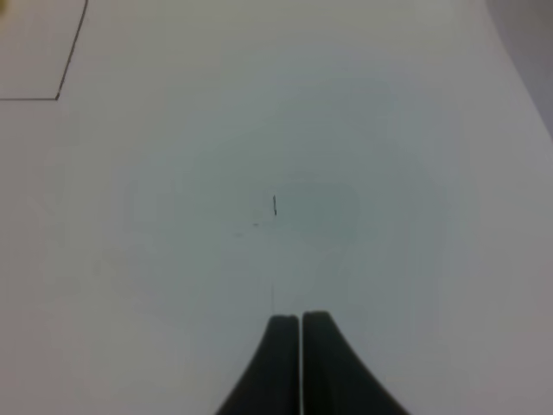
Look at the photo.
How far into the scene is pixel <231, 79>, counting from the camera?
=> 562 mm
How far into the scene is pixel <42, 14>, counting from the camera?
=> 598 mm
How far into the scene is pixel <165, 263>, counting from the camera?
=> 415 mm
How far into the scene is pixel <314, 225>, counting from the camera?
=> 452 mm
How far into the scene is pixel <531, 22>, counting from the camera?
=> 668 mm
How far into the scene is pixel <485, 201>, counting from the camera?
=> 488 mm
